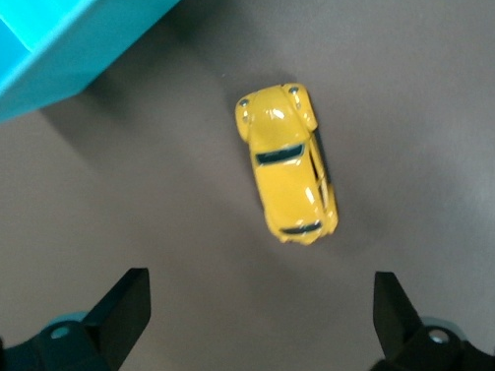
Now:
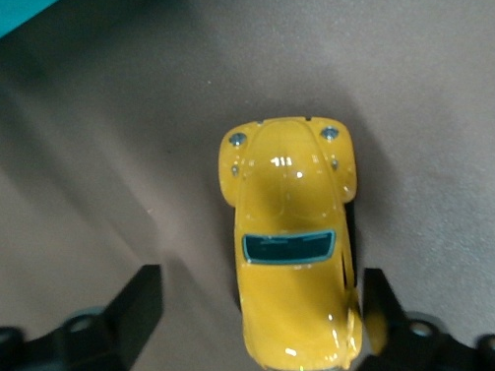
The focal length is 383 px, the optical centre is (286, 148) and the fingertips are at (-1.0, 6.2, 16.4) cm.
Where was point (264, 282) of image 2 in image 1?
[270, 176]
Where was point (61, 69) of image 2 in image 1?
[133, 85]
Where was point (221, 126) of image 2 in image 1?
[234, 99]
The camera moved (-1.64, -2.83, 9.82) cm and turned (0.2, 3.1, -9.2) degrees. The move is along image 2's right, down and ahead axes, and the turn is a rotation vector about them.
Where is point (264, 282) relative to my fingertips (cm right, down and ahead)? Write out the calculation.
Same point in image 1: (270, 176)
Lens distortion: small
With the camera's turn undone = (270, 176) rotated by (-0.2, -3.1, 9.2) degrees = (245, 173)
Disparity in y = 173 - 282 = -109 px
Pixels from centre = 173 - 148 = 25 px
Depth = (focal length × move down - pixels from centre × move ahead) / disparity = (383 × (-2.83) - 25 × 9.82) / (-109) = (-1083.89 - 245.5) / (-109) = -1329.39 / (-109) = 12.2 cm
Right of the camera = (x - centre x) × depth / focal length = (264 - 286) × 12.2 / 383 = -0.7 cm
Down from the camera = (y - centre y) × depth / focal length = (282 - 148) × 12.2 / 383 = 4.3 cm
From the fingertips = (right, down, depth) - fingertips = (-0.7, 4.3, 12.2) - (-1.0, 6.2, 16.4) = (0.3, -1.9, -4.2) cm
Would the fingertips close on that exact spot? no
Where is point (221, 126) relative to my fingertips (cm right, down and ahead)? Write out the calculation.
Same point in image 1: (234, 99)
Lens distortion: small
With the camera's turn undone = (234, 99) rotated by (-0.2, -3.1, 9.2) degrees = (221, 91)
Disparity in y = 91 - 126 = -35 px
Pixels from centre = 91 - 148 = -57 px
Depth = (focal length × move down - pixels from centre × move ahead) / disparity = (383 × (-2.83) - (-57) × 9.82) / (-35) = (-1083.89 - (-559.74)) / (-35) = -524.15 / (-35) = 15.0 cm
Right of the camera = (x - centre x) × depth / focal length = (221 - 286) × 15.0 / 383 = -2.5 cm
Down from the camera = (y - centre y) × depth / focal length = (126 - 148) × 15.0 / 383 = -0.9 cm
From the fingertips = (right, down, depth) - fingertips = (-2.5, -0.9, 15.0) - (-1.0, 6.2, 16.4) = (-1.5, -7.1, -1.4) cm
Would the fingertips close on that exact spot? no
